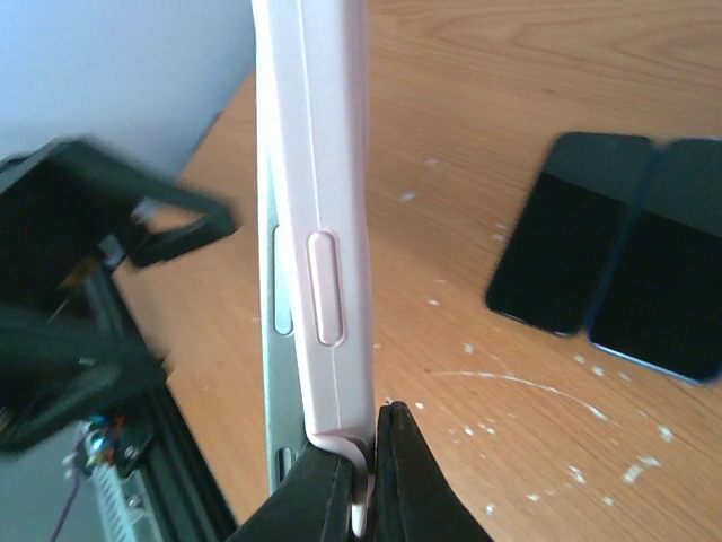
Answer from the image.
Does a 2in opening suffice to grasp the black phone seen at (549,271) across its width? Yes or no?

no

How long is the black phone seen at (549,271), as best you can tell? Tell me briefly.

The length of the black phone seen at (549,271) is about 5.7in.

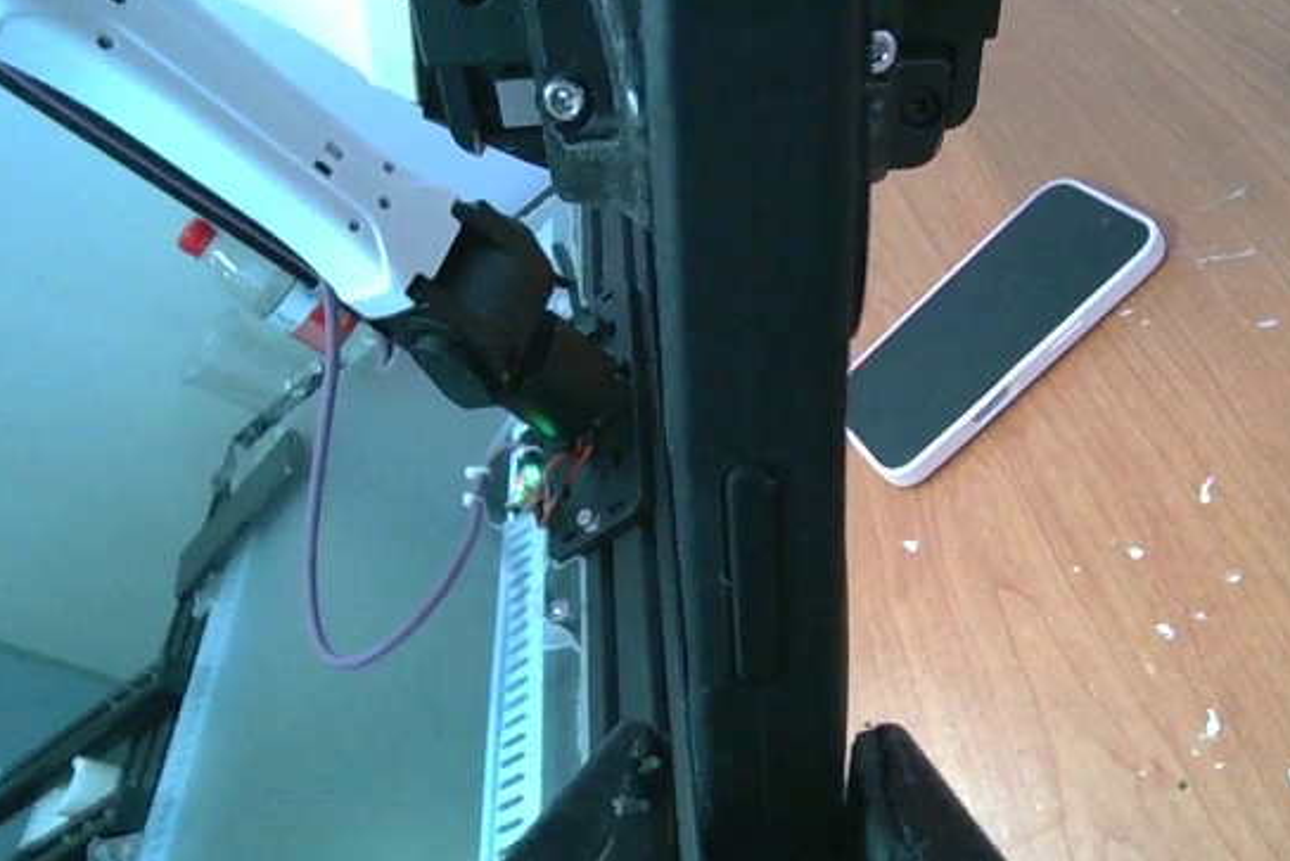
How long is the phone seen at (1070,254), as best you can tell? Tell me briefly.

The length of the phone seen at (1070,254) is about 5.9in.

